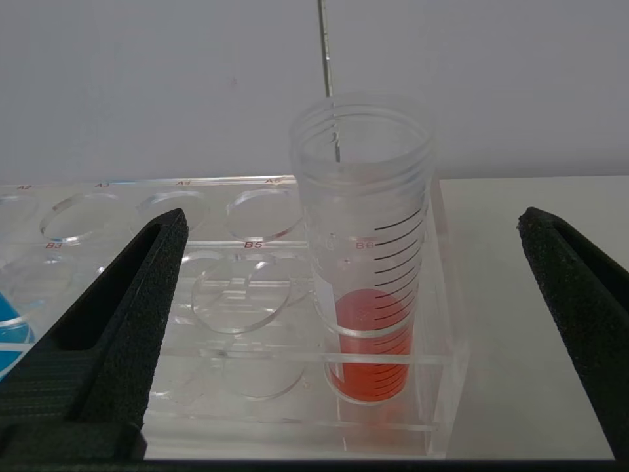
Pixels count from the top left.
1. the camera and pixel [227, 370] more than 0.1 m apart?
yes
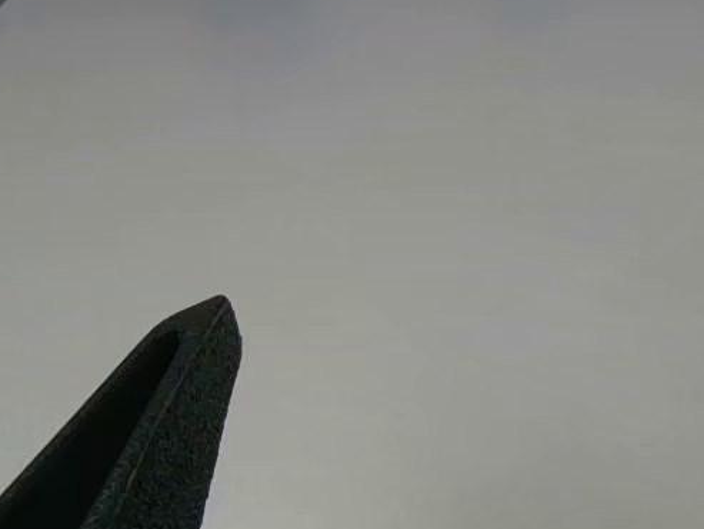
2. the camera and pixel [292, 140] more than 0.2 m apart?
yes
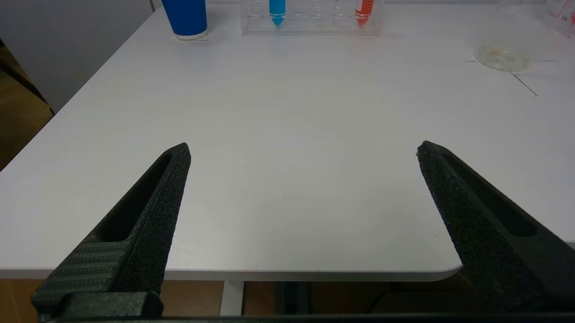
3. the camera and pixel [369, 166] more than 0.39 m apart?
no
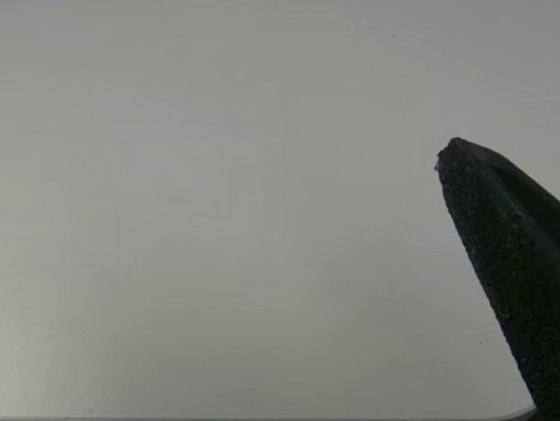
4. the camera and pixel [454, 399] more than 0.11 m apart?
yes
